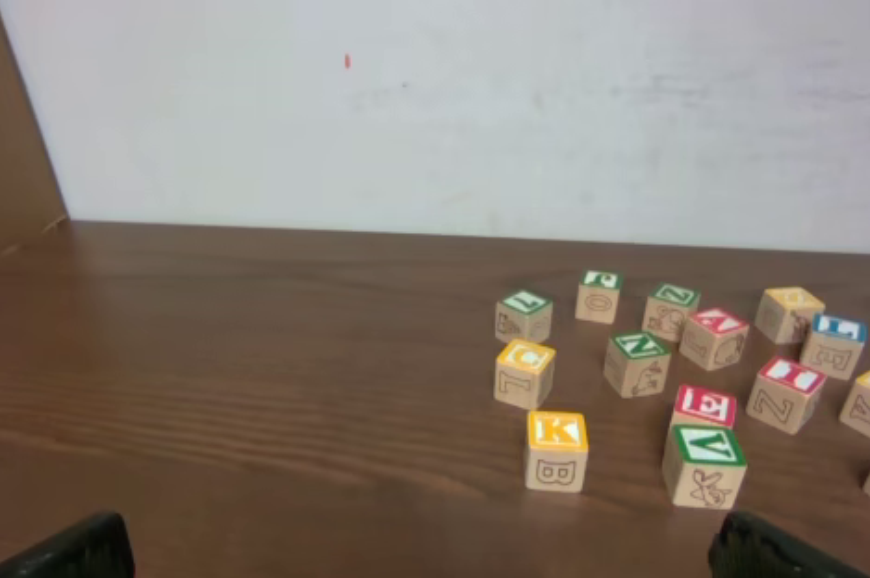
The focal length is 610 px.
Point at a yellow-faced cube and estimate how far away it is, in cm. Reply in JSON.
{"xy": [557, 436], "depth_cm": 31.3}
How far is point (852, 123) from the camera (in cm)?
50.9
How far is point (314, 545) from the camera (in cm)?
29.5
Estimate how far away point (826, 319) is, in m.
0.40
